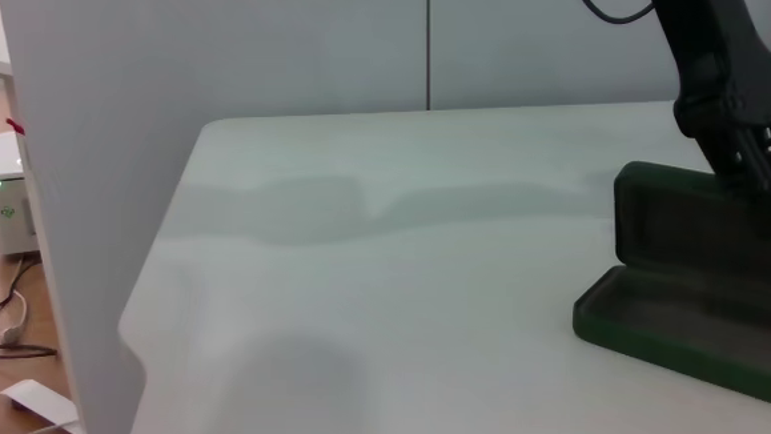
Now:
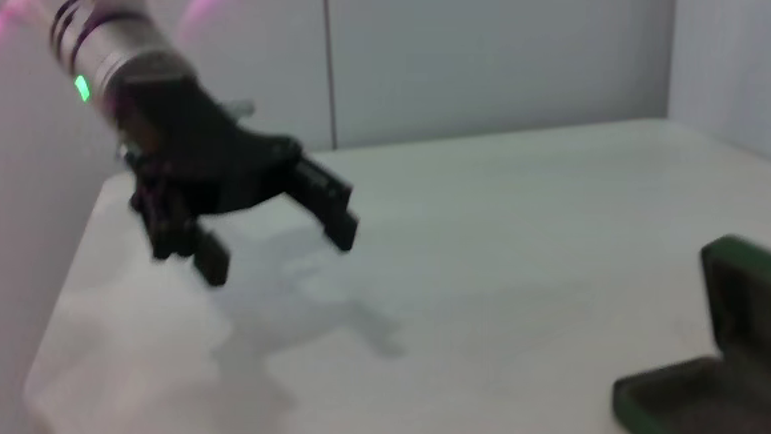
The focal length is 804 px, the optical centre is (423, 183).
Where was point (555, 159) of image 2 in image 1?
[656, 133]
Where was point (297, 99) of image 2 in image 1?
[393, 55]
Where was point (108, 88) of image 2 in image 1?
moved
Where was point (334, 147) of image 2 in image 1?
[428, 107]
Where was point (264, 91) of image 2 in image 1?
[361, 46]
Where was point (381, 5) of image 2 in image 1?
out of view
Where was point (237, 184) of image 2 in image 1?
moved
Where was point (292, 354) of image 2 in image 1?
[373, 315]
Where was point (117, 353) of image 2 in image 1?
[206, 298]
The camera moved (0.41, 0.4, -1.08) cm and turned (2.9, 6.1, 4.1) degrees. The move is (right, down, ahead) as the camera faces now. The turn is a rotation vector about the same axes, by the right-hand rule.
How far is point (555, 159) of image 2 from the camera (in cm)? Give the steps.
Same point in image 1: (656, 133)
Lens distortion: small
With the camera's turn undone = (656, 133) rotated by (-2.9, -6.1, -4.1) degrees = (563, 161)
Shift in x = 563 - 555 = 8 px, too small to triangulate
Depth by eye: about 77.0 cm
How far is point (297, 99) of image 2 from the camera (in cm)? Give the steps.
Same point in image 1: (393, 55)
Lens distortion: small
With the camera's turn undone = (393, 55) rotated by (-2.9, -6.1, -4.1) degrees = (299, 101)
Shift in x = 299 - 297 = 2 px, too small to triangulate
Depth by eye: about 78.2 cm
